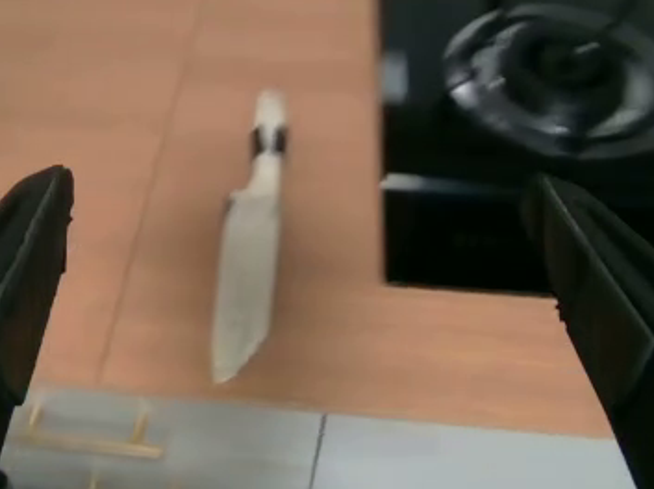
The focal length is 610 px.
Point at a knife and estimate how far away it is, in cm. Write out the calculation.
Pixel: (249, 250)
Edge pixels: (223, 234), (279, 240)
Apparent size = √((279 − 223)² + (240 − 234)²) = 56 px
Physical size ≈ 4.3 cm
Distance from the camera = focal length × physical size ÷ apparent size = 610 × 4.3 ÷ 56 = 46.8 cm
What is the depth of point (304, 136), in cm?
53.7
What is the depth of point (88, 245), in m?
0.473
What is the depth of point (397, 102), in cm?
56.0
